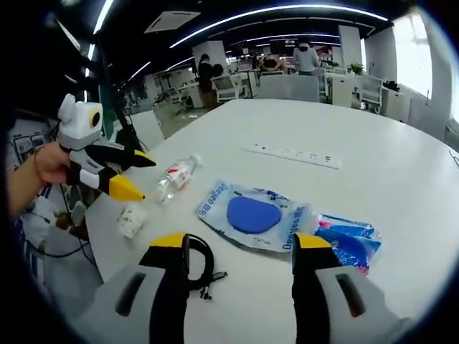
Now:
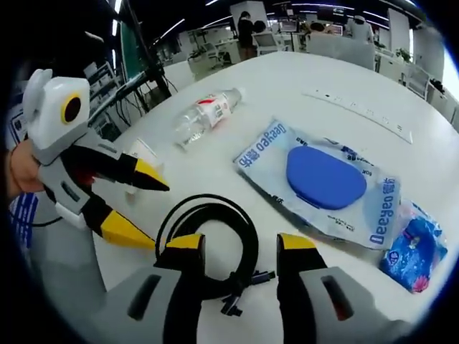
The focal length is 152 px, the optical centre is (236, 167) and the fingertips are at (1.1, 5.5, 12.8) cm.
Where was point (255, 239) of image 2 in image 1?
[211, 255]
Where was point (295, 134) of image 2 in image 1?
[233, 189]
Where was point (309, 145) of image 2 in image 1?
[243, 195]
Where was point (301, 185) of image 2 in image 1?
[236, 222]
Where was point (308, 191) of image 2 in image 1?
[241, 225]
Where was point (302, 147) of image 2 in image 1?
[237, 197]
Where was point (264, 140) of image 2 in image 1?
[212, 196]
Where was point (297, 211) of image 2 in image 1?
[234, 237]
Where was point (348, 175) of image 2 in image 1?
[268, 211]
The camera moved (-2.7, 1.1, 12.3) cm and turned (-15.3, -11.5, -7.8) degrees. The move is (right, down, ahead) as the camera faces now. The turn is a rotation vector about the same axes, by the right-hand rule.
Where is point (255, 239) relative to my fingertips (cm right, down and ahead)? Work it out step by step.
Match in image 1: (211, 255)
Lens distortion: too large to triangulate
Depth by eye ≈ 12.9 cm
Right of the camera ≈ 1.7 cm
Down from the camera ≈ 6.7 cm
Offset = (right, down, depth) - fingertips = (1.7, 6.7, 12.9) - (1.1, 5.5, 12.8) = (0.6, 1.2, 0.1) cm
Between the fingers? maybe
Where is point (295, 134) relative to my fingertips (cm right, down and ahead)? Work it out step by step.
Match in image 1: (233, 189)
Lens distortion: too large to triangulate
Depth by eye ≈ 20.7 cm
Right of the camera ≈ 8.6 cm
Down from the camera ≈ -4.9 cm
Offset = (right, down, depth) - fingertips = (8.6, -4.9, 20.7) - (1.1, 5.5, 12.8) = (7.5, -10.4, 7.9) cm
Between the fingers? no
